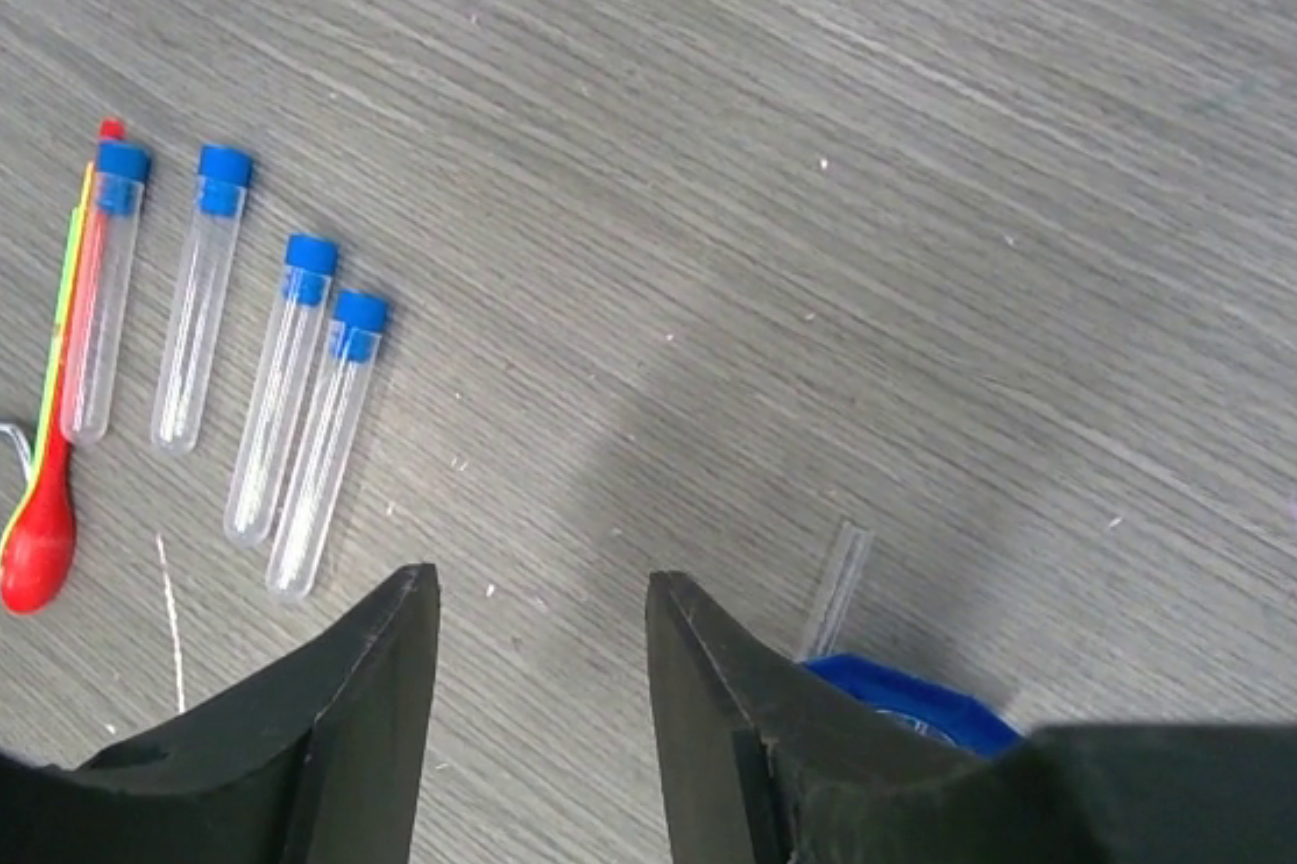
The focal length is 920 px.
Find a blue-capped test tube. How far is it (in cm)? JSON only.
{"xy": [294, 331], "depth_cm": 24.4}
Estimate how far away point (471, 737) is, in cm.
24.0
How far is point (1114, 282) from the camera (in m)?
0.197
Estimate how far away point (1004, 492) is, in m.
0.204
